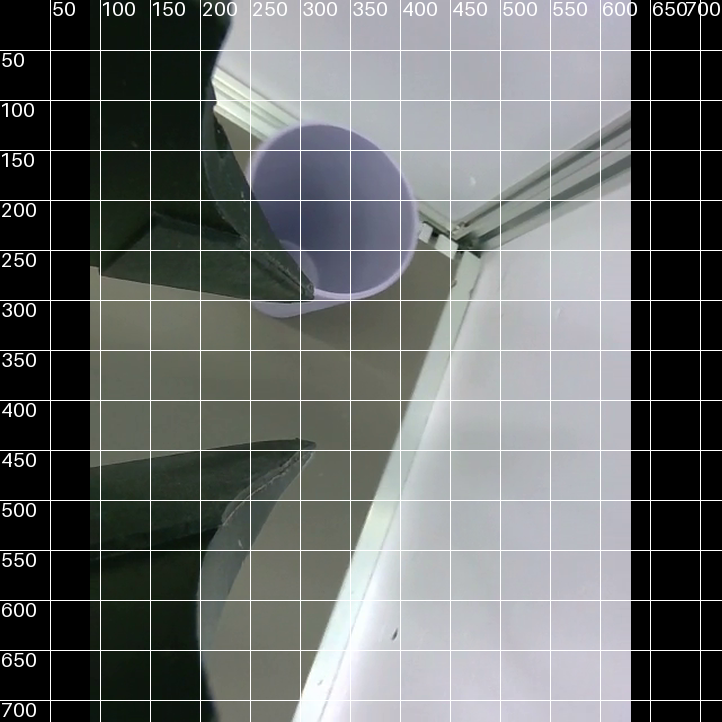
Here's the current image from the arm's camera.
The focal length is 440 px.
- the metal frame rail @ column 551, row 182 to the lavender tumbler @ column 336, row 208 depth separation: 2.6 in.
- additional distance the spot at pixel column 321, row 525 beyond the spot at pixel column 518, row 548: 3.1 in.
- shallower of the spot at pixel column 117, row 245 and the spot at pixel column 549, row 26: The spot at pixel column 117, row 245.
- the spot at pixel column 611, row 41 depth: 9.5 in.
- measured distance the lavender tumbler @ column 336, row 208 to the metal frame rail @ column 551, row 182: 7.0 in.
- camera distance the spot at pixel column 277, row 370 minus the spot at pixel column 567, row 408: 2.4 in.
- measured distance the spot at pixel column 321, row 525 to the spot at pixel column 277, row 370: 4.7 in.
